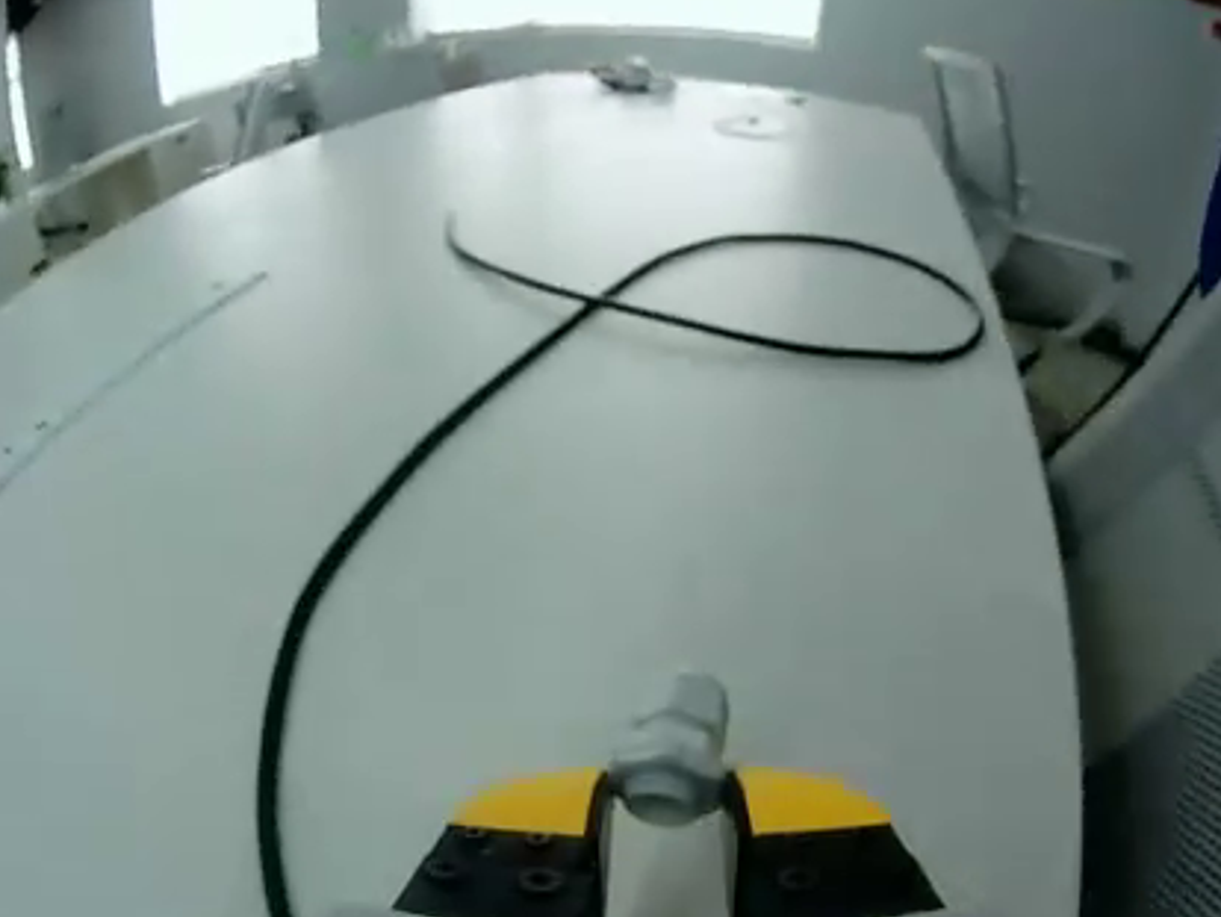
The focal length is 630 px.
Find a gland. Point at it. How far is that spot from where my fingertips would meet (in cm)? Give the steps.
Where the fingertips would meet: pixel (682, 783), depth ≈ 11.6 cm
Gland: pixel (673, 750), depth ≈ 11.1 cm
Forward = object depth - fingertip depth = 11.1 - 11.6 = -0.5 cm
Right of the fingertips ≈ -0.2 cm
Down from the fingertips ≈ -1.0 cm
Distance = sqrt(forward^2 + right^2 + down^2) = sqrt((-0.5)^2 + (-0.2)^2 + (-1.0)^2) = 1.1 cm
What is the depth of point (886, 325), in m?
0.38
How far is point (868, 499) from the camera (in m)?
0.25
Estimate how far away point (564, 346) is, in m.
0.33
